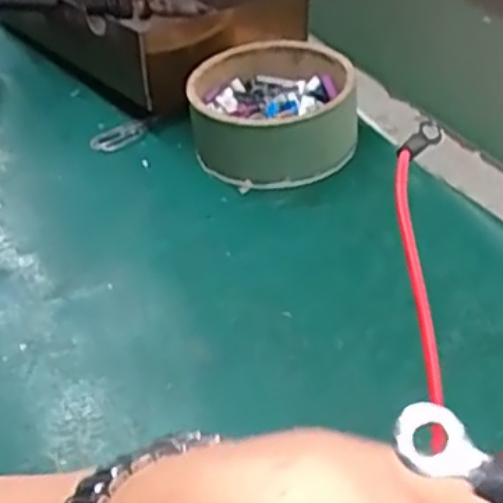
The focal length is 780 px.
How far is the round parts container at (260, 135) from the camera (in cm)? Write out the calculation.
Opposite edges: (189, 115), (358, 116)
Real span ≈ 12.5 cm
Span in the image = √((358 - 189)² + (116 - 115)²) = 169 px
Distance from the camera = focal length × real span / span in the image = 780 × 12.5 / 169 = 57.7 cm
